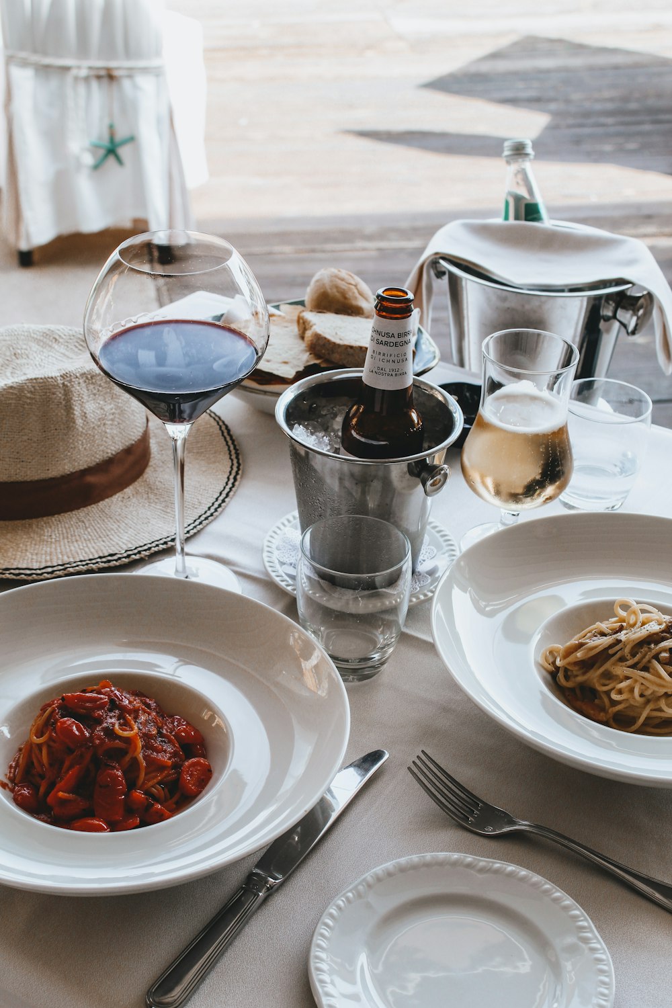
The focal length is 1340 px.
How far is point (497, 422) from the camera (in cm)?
102.6
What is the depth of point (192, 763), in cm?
85.0
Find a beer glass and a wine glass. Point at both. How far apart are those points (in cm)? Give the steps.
Beer glass: at (521, 425), depth ≈ 102.1 cm
Wine glass: at (177, 343), depth ≈ 93.8 cm
Offset across the image ≈ 25.7 cm
Depth offset = 102.1 - 93.8 = 8.3 cm
Straight-line distance = √(offset across the image² + depth offset²) = √(25.7² + 8.3²) = 27.0 cm
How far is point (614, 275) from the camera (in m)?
1.328
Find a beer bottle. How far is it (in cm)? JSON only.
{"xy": [387, 386], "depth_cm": 97.3}
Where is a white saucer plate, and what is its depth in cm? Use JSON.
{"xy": [421, 580], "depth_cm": 103.6}
